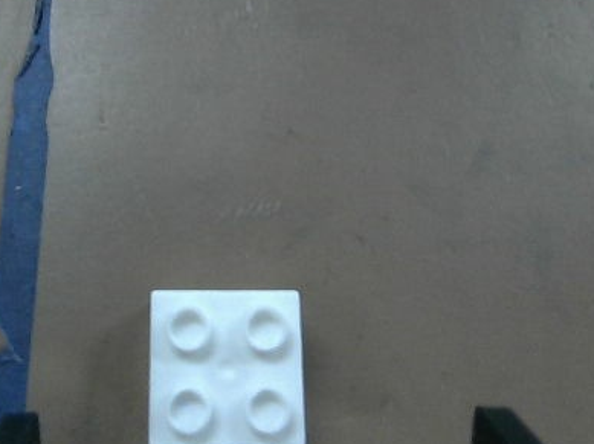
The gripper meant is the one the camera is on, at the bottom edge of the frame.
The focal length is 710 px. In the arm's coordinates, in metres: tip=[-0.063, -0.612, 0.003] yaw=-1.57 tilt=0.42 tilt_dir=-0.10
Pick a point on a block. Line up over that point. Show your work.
Block: pixel (225, 347)
Spot straight below the gripper: (252, 427)
Offset right in the picture ~ -0.007 m
Offset up in the picture ~ 0.017 m
Picture right, in the arm's axes = (cos(yaw), sin(yaw)) = (cos(-1.57), sin(-1.57)) = (0.001, -1.000)
Picture up, in the arm's axes = (-sin(yaw), cos(yaw)) = (1.000, 0.001)
Move = offset right * picture right + offset up * picture up = -0.007 * (0.001, -1.000) + 0.017 * (1.000, 0.001) = (0.017, 0.007) m
New position = tip + move = (-0.063, -0.612) + (0.017, 0.007) = (-0.046, -0.605) m
Length of the move = sqrt(0.017**2 + 0.007**2) = 0.018 m
Lined up before moving (within 0.02 m)? 0.018 < 0.02, so yes
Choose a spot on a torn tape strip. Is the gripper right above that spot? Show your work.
Torn tape strip: pixel (5, 386)
Spot straight below the gripper: (252, 427)
Offset right in the picture ~ -0.056 m
Offset up in the picture ~ 0.010 m
Picture right, in the arm's axes = (cos(yaw), sin(yaw)) = (cos(-1.57), sin(-1.57)) = (0.001, -1.000)
Picture up, in the arm's axes = (-sin(yaw), cos(yaw)) = (1.000, 0.001)
Move = offset right * picture right + offset up * picture up = -0.056 * (0.001, -1.000) + 0.010 * (1.000, 0.001) = (0.010, 0.056) m
New position = tip + move = (-0.063, -0.612) + (0.010, 0.056) = (-0.053, -0.556) m
Length of the move = sqrt(0.010**2 + 0.056**2) = 0.057 m
Lined up (within 0.02 m)? 0.057 >= 0.02, so no
